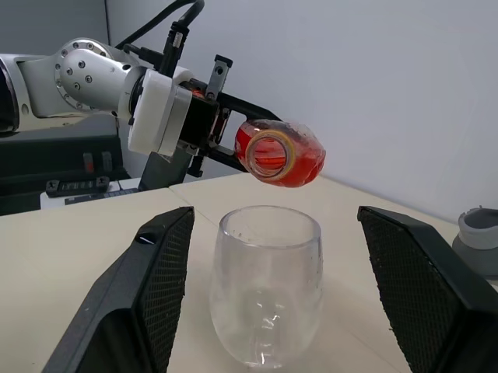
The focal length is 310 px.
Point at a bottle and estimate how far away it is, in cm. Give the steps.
Location: (268, 148)
Edges: (274, 184), (284, 122)
Span in the image = √((284 - 274)² + (184 - 122)²) = 63 px
True span ≈ 4.1 cm
Depth = focal length × true span / span in the image = 310 × 4.1 / 63 = 20.2 cm
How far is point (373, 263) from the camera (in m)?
0.094
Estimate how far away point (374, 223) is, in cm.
9.3
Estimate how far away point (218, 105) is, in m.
0.225
